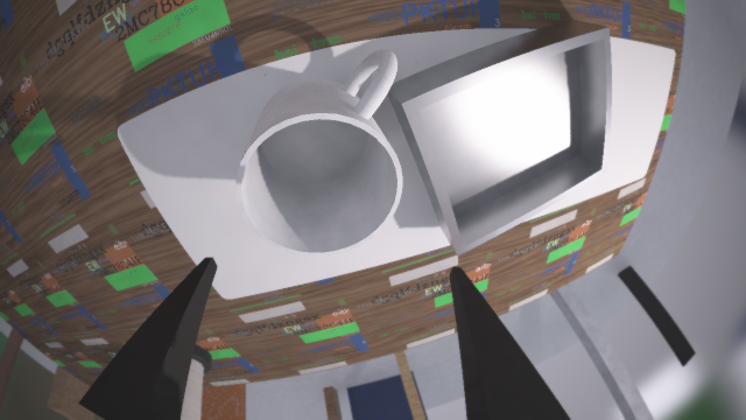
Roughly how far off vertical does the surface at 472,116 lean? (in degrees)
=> 90 deg.
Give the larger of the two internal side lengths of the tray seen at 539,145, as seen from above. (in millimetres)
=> 180 mm.
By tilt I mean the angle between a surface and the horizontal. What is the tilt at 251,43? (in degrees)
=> 0 deg.
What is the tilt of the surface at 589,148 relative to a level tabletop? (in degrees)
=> 90 deg.
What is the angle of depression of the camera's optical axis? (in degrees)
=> 51 deg.
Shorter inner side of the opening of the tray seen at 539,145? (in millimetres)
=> 143 mm.
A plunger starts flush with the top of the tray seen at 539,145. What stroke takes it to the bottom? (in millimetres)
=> 35 mm.
